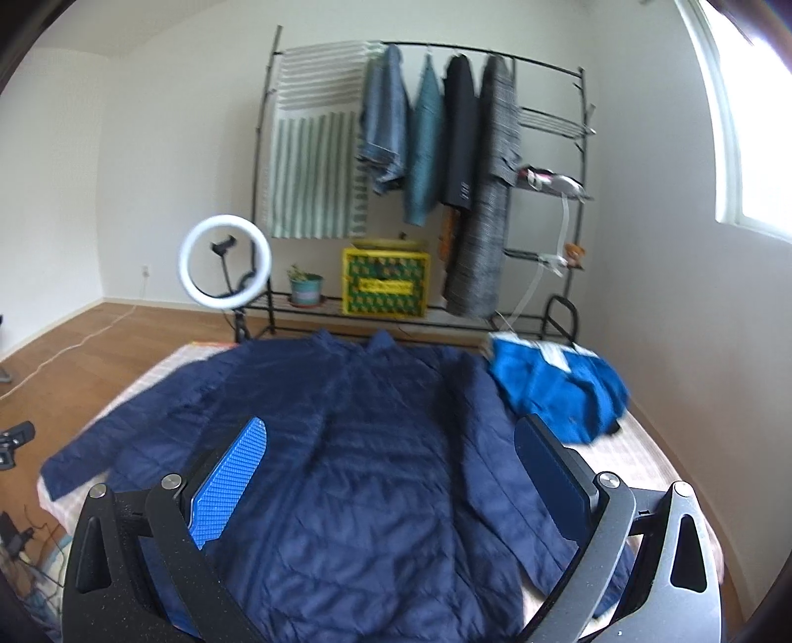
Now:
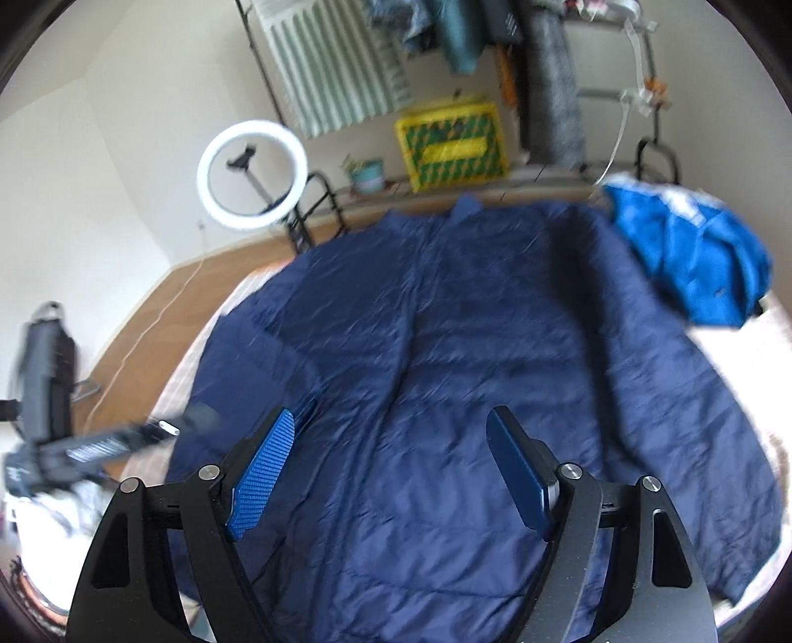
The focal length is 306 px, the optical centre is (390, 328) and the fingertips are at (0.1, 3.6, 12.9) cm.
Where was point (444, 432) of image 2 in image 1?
[346, 486]
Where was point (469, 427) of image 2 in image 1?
[361, 486]
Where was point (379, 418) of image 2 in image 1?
[301, 471]
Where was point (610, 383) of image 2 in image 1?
[463, 470]
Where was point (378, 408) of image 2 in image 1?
[300, 465]
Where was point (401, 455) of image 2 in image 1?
[316, 495]
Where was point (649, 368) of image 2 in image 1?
[495, 464]
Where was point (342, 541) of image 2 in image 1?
[274, 541]
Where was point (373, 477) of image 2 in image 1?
[297, 504]
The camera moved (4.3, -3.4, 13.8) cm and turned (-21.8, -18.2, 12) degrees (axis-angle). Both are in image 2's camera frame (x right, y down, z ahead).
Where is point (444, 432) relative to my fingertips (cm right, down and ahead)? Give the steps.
In image 1: (346, 486)
Lens distortion: too large to triangulate
Depth by eye ≈ 23.8 cm
Right of the camera ≈ 4.4 cm
Down from the camera ≈ 8.5 cm
Offset = (right, down, depth) − fingertips = (4.4, 8.5, 23.8) − (0.1, 3.6, 12.9) = (4.3, 4.9, 10.9) cm
Between the fingers? no
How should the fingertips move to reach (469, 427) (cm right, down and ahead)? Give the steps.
In image 1: (361, 486)
Lens distortion: too large to triangulate
Depth by eye ≈ 23.7 cm
Right of the camera ≈ 6.5 cm
Down from the camera ≈ 8.1 cm
Offset = (right, down, depth) − fingertips = (6.5, 8.1, 23.7) − (0.1, 3.6, 12.9) = (6.4, 4.5, 10.8) cm
Between the fingers? no
